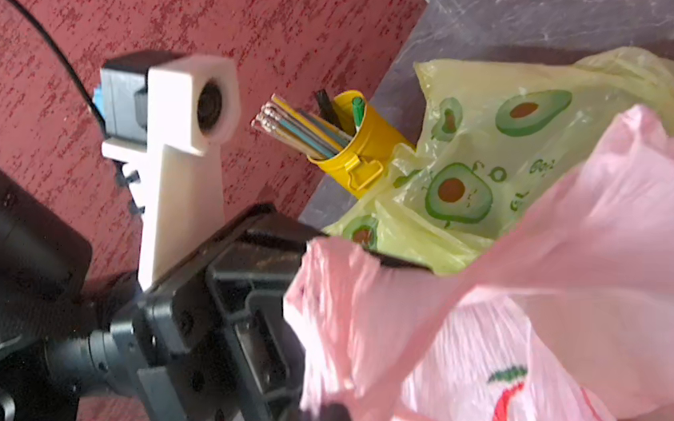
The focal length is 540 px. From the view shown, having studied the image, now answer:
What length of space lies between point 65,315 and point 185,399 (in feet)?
0.246

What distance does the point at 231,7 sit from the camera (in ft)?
2.295

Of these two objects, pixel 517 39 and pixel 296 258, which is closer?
pixel 296 258

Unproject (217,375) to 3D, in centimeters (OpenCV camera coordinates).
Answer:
(-4.7, 5.8, 21.5)

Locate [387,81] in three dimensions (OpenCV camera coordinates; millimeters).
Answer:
(73, -183, 790)

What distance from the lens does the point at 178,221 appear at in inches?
8.39

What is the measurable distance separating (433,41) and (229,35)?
29.1 centimetres

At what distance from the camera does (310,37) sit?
774mm

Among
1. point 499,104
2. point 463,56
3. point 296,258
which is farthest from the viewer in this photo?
point 463,56

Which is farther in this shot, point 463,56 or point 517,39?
point 463,56

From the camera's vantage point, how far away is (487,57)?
670 mm

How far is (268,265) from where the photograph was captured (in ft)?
0.670

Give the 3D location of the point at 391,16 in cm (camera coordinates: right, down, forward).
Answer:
(8.6, -29.4, 84.1)

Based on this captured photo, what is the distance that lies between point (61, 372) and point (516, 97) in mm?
414

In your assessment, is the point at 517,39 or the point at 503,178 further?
the point at 517,39

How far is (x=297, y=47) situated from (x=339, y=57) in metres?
0.076

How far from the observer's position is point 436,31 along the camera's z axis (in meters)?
0.766

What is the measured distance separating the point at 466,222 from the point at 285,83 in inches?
14.06

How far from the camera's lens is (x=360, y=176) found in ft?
1.955

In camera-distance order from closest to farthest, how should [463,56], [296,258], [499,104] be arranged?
[296,258]
[499,104]
[463,56]

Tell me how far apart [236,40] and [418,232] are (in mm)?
385

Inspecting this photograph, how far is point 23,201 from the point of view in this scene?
0.226m

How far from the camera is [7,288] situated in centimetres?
22.3
